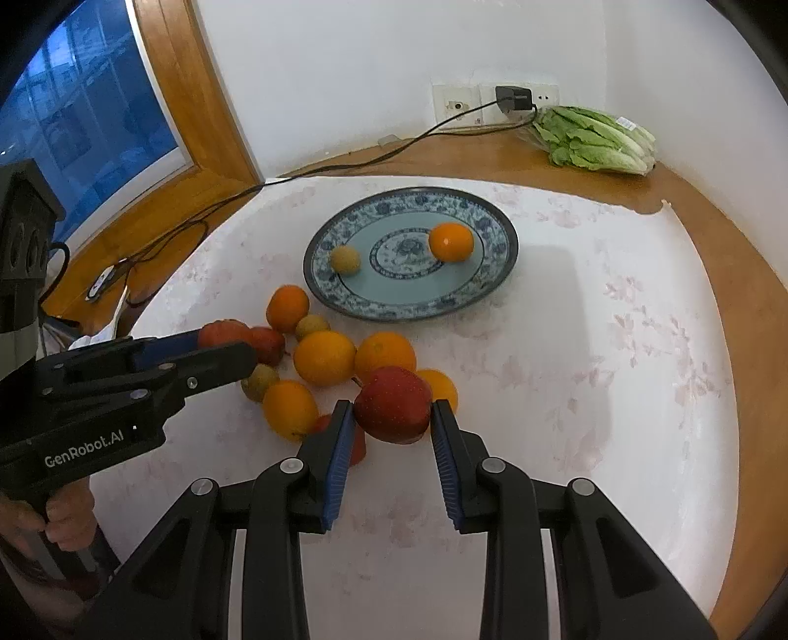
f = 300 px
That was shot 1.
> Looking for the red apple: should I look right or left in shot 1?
Left
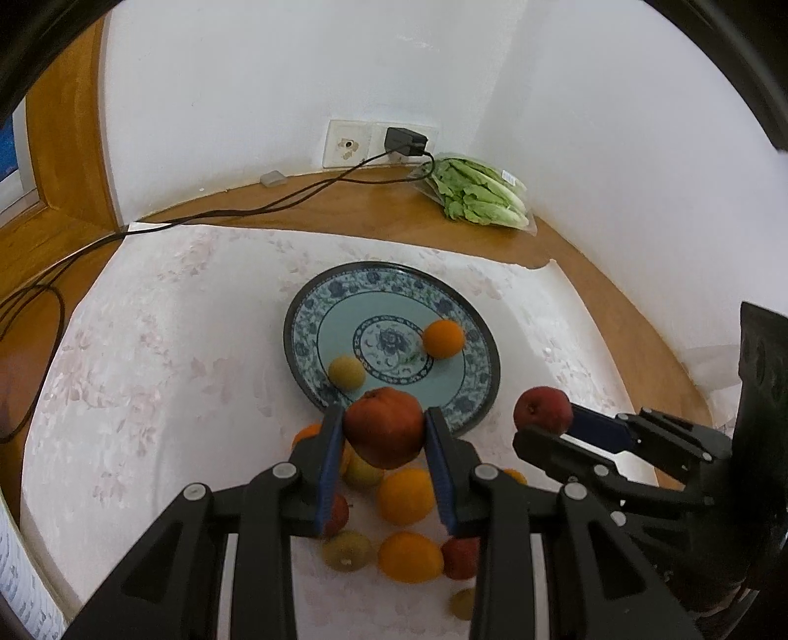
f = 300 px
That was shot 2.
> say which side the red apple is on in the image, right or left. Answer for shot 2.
Right
